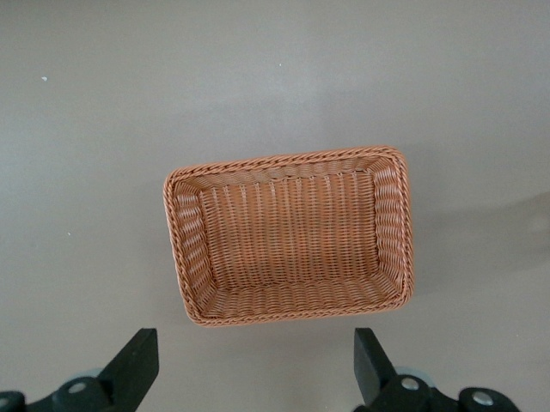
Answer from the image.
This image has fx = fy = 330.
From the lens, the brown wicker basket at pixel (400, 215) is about 18.4 inches away.
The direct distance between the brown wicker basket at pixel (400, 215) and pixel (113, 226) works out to 17.6 inches.
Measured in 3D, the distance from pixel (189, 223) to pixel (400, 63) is 15.5 inches.
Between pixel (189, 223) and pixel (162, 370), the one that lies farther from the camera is pixel (162, 370).
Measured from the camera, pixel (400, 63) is 19.3 inches away.
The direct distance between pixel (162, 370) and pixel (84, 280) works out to 8.1 inches.
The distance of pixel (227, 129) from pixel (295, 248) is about 8.5 inches.
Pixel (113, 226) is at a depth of 21.2 inches.
